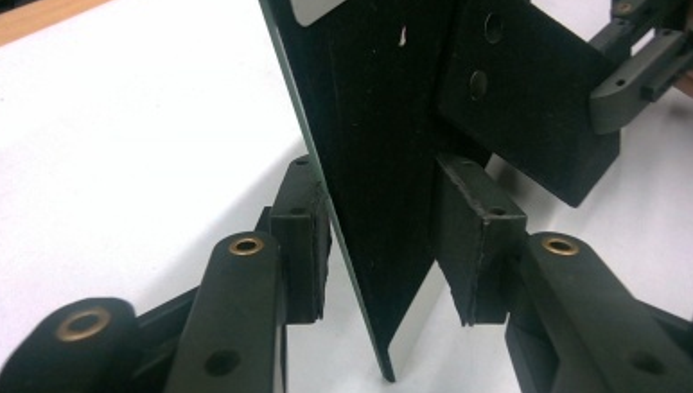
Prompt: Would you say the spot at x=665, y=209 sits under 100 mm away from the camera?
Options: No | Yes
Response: No

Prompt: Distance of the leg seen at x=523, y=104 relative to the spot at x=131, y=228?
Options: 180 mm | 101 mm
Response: 180 mm

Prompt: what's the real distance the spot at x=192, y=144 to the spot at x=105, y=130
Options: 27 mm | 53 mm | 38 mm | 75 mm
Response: 53 mm

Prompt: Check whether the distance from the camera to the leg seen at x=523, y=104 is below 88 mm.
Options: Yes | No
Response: No

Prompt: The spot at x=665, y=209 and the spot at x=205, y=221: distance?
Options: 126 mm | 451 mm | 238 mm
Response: 238 mm

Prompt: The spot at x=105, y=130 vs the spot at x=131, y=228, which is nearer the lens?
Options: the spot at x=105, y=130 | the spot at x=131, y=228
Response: the spot at x=131, y=228

